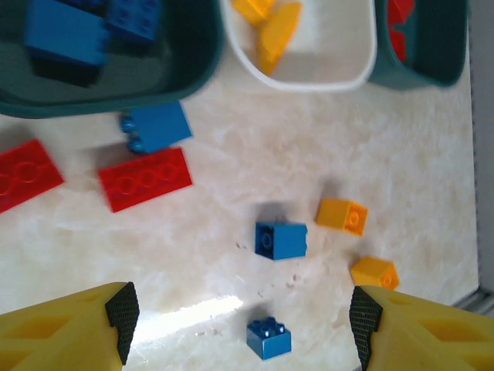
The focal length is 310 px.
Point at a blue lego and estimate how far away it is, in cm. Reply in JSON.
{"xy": [268, 336], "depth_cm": 27.5}
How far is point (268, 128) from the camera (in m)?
0.305
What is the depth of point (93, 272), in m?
0.227
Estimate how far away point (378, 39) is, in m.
0.302
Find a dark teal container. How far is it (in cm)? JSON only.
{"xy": [434, 31], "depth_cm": 39.9}
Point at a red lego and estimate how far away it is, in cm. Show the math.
Position in the image: (157, 174)
Edge pixels: (104, 192), (186, 166)
Apparent span = √((186 - 104)² + (192 - 166)²) = 86 px
Real span ≈ 6.2 cm
Distance = focal length × real span / apparent span = 310 × 6.2 / 86 = 22.3 cm
